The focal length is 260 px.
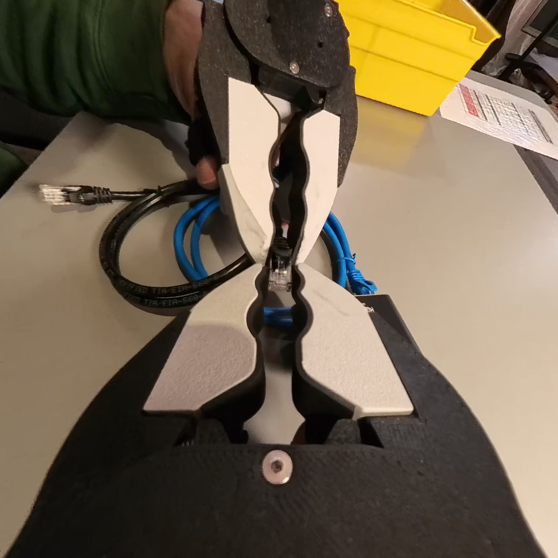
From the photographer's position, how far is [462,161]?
0.363 metres

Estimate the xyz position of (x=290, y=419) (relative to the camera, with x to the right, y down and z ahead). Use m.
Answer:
(0.007, 0.083, 0.154)

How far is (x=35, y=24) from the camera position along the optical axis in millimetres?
199

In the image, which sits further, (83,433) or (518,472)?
(518,472)

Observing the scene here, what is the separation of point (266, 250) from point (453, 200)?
11.12 inches

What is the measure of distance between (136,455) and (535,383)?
28.1cm

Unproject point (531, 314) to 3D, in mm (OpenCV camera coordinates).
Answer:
(236, 33, 242)

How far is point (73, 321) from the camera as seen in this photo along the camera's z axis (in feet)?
0.512

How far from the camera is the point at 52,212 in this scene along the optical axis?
0.623 ft

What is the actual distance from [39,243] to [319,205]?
18.4 centimetres

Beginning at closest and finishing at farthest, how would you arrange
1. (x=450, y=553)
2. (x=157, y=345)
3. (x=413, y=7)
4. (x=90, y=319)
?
1. (x=450, y=553)
2. (x=157, y=345)
3. (x=90, y=319)
4. (x=413, y=7)

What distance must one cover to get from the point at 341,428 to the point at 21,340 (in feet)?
0.584

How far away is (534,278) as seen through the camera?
26.9 centimetres

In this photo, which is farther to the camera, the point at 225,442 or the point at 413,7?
the point at 413,7

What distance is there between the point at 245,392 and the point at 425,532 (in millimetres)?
44

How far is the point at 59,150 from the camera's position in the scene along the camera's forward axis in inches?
8.67

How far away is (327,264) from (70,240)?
0.187 m

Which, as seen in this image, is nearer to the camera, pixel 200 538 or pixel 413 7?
pixel 200 538

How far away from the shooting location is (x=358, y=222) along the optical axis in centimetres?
25.5

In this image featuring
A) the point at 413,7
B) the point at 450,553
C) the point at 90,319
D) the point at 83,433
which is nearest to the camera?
the point at 450,553

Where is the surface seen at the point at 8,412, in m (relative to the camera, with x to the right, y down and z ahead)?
(-0.132, 0.065, 0.129)

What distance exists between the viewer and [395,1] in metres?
0.296

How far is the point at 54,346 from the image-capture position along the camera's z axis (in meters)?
0.147
